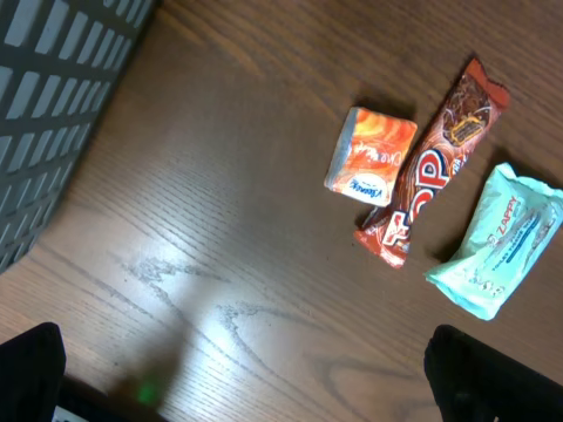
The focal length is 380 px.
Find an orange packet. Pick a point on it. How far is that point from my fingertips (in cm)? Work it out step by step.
Where the fingertips would meet: at (238, 346), depth ≈ 9.5 cm
Orange packet: at (375, 136), depth ≈ 30.9 cm
Ahead = object depth - fingertip depth = 30.9 - 9.5 = 21.4 cm
Right of the fingertips ≈ 11.0 cm
Down from the fingertips ≈ -9.4 cm
Straight-line distance = √(ahead² + right² + down²) = √(21.4² + 11.0² + (-9.4)²) = 25.8 cm
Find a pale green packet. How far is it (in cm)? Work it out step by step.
Location: (522, 209)
Edge pixels: (456, 304), (538, 180)
Apparent size = √((538 - 456)² + (304 - 180)²) = 149 px
True size ≈ 12.5 cm
Depth = focal length · true size / apparent size = 380 · 12.5 / 149 = 31.9 cm
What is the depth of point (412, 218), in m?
0.323
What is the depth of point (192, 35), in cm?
33.3
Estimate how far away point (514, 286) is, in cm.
33.2
